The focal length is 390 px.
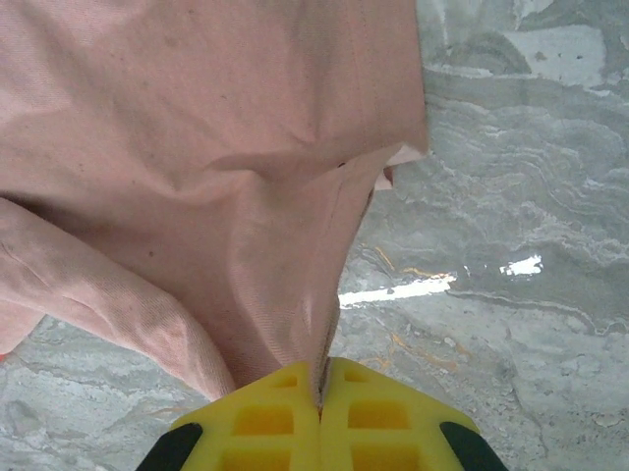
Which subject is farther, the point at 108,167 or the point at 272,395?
the point at 108,167

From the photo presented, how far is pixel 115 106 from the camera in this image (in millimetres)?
176

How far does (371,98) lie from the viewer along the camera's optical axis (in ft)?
0.515

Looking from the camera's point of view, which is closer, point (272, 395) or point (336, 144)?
point (272, 395)

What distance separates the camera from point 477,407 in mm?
195

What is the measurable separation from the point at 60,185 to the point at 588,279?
253mm

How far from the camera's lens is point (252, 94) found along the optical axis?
16.4 cm

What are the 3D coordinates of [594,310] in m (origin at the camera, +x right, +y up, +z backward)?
(0.121, -0.033, -0.166)

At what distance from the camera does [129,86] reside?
17.2 cm

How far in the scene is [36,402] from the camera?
0.891ft

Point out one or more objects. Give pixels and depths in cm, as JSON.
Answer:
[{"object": "t-shirt", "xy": [296, 295], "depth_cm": 17.3}]

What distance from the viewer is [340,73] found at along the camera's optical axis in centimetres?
15.6

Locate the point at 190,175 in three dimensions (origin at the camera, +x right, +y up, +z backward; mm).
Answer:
(-60, 29, -182)

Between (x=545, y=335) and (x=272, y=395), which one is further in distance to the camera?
(x=545, y=335)

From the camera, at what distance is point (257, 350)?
196mm

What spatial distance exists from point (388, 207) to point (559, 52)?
85 mm

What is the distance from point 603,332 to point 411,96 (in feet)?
0.439

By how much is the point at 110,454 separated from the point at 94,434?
0.064 feet
